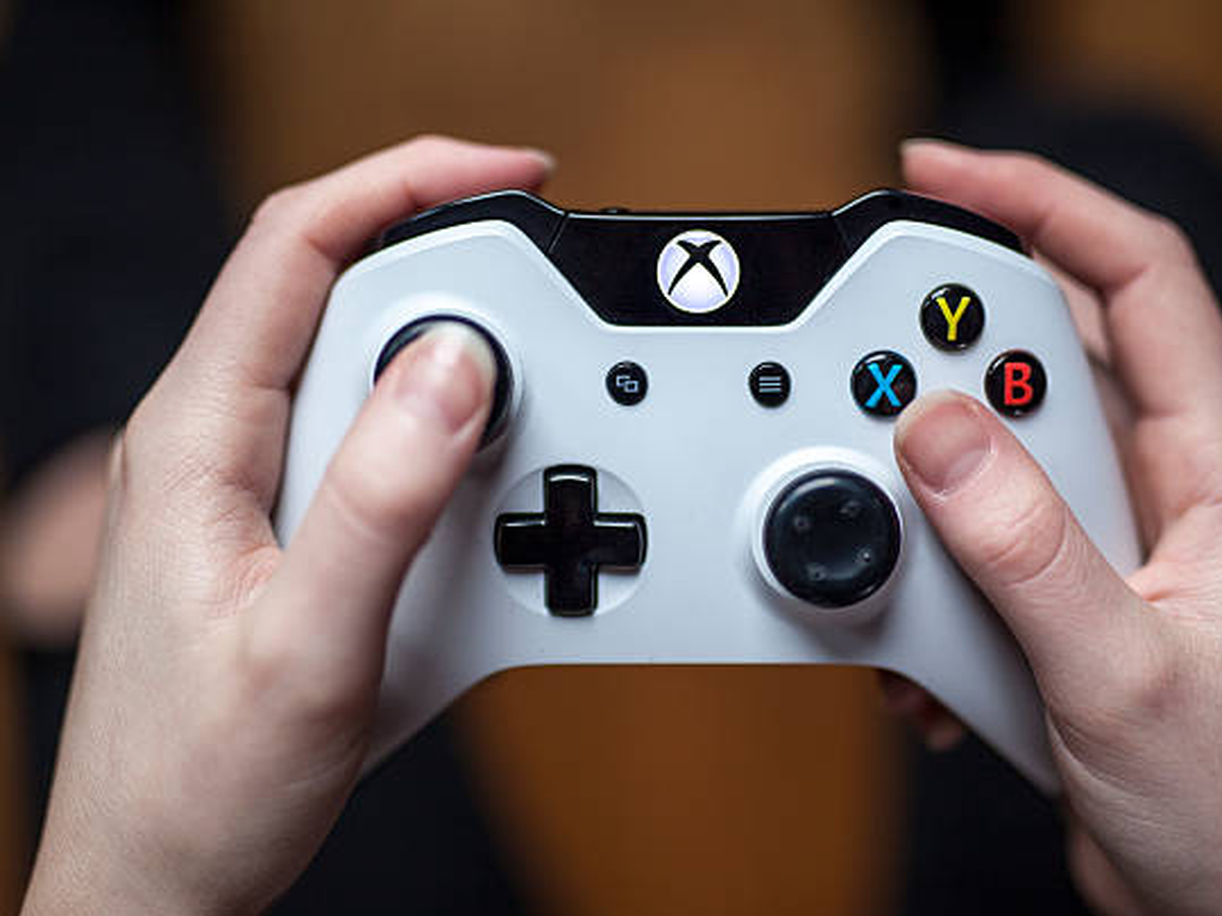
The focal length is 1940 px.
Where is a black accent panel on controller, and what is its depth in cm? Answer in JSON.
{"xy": [645, 236], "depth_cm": 34.5}
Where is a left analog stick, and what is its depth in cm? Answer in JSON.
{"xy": [488, 341], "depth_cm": 33.8}
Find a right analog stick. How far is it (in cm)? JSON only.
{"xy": [830, 538], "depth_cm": 34.0}
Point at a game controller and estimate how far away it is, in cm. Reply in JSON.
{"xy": [713, 443], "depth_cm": 34.7}
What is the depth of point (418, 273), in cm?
34.3
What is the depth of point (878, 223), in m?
0.347
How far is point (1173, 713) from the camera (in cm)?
33.2
